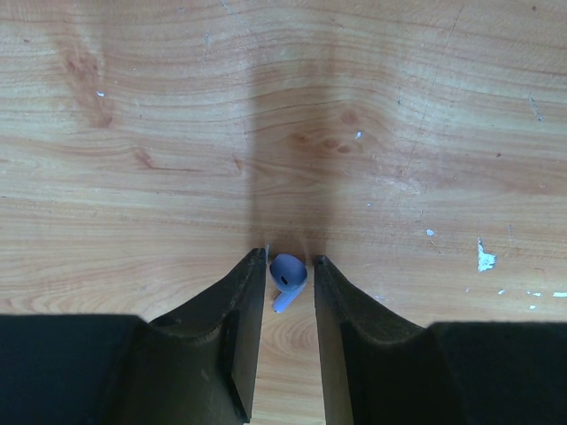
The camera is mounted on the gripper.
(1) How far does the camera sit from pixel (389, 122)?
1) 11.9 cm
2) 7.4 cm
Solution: 1
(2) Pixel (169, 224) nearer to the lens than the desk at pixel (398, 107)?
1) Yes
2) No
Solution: 2
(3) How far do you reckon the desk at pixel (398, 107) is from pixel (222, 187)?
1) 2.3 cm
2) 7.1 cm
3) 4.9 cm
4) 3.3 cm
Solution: 2
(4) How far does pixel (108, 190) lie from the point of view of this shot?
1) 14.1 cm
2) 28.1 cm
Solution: 1
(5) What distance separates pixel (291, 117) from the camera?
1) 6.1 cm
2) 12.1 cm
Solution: 2
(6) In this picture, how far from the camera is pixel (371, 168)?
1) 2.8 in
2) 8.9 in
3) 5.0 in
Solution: 3
